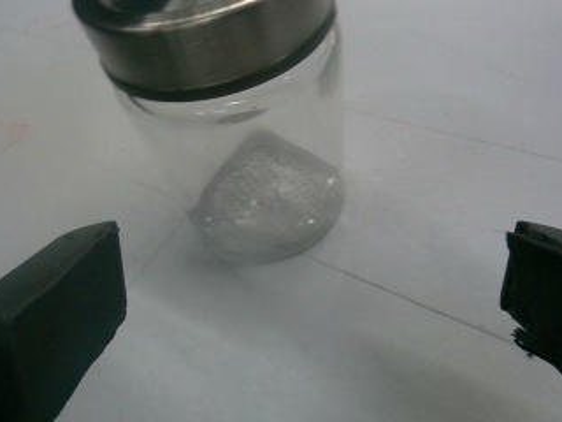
The point at [561, 90] — depth? Reply in plain English.
It's 203 millimetres away.

Am I right that the point at [376, 194] is closer to the camera than the point at [34, 78], or not?
yes

camera to the point at [225, 306] longer than camera to the point at [415, 83]?
no

